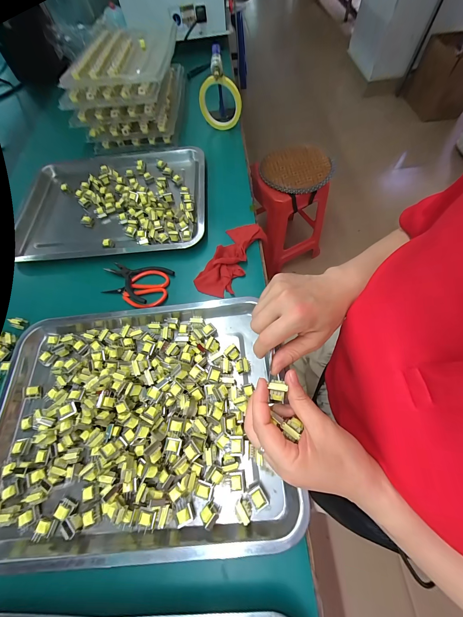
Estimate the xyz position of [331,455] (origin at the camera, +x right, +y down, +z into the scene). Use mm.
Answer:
(84, 123, 198)

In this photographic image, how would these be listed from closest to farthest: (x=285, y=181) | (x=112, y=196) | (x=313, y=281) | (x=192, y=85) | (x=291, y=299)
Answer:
(x=291, y=299) → (x=313, y=281) → (x=112, y=196) → (x=192, y=85) → (x=285, y=181)

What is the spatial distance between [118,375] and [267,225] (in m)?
0.946

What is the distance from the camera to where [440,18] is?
1.303 meters

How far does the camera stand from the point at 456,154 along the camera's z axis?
4.434 feet

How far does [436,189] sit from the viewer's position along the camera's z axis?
59.28 inches

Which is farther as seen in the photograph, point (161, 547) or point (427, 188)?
point (427, 188)

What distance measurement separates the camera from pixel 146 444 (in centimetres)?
28.9

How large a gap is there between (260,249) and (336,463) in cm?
33.6

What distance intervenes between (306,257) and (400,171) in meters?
0.924

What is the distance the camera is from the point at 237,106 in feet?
1.780

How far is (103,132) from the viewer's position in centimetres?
55.0

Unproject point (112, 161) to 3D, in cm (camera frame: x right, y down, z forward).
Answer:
(-28.0, -34.4, 55.2)

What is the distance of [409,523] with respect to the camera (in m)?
0.189

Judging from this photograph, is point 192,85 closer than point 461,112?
Yes

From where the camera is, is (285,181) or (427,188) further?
(427,188)

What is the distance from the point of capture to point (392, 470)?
0.195m

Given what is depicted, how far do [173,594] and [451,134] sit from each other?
241.7cm

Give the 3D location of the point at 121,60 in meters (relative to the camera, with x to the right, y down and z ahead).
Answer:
(-0.222, -0.504, 0.477)

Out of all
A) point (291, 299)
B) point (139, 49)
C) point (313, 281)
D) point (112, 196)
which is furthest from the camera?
point (139, 49)

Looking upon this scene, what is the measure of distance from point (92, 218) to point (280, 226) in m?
0.756

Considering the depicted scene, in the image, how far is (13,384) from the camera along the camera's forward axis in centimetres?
33.8

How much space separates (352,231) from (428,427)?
5.342ft
